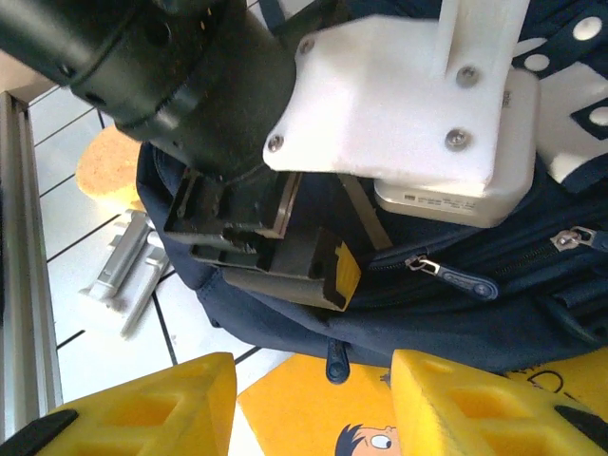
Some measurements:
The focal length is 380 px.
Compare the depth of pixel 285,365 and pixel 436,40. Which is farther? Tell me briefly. Pixel 285,365 is deeper.
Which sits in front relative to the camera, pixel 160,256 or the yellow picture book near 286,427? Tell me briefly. the yellow picture book near 286,427
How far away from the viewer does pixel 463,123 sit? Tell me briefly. The depth is 0.099 metres.
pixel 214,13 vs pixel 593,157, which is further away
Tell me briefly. Pixel 593,157 is farther.
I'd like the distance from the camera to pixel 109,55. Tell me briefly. The depth is 0.094 metres.
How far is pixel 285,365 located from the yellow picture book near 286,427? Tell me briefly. 0.036 metres or so.
